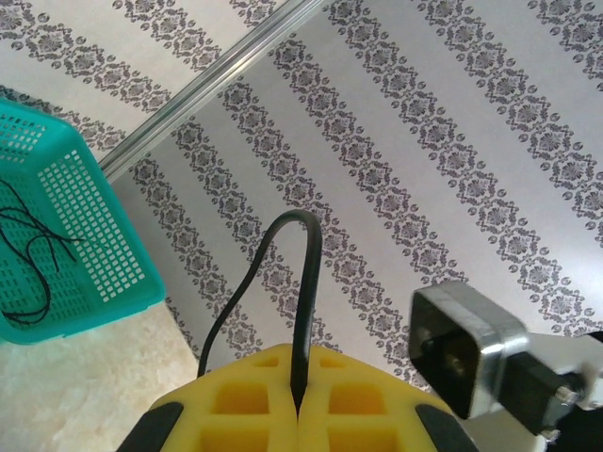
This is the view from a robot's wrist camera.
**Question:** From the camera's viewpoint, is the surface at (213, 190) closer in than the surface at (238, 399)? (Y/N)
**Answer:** N

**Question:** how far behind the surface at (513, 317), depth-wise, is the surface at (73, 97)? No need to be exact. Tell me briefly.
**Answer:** Looks like 0.48m.

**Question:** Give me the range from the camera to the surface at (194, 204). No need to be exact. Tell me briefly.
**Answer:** Maybe 0.80m.

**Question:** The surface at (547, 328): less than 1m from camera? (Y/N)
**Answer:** Y

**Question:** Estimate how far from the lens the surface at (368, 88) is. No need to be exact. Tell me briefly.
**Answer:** Looks like 0.69m.

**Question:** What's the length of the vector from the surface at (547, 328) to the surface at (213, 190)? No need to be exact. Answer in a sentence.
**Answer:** My estimate is 0.67m.

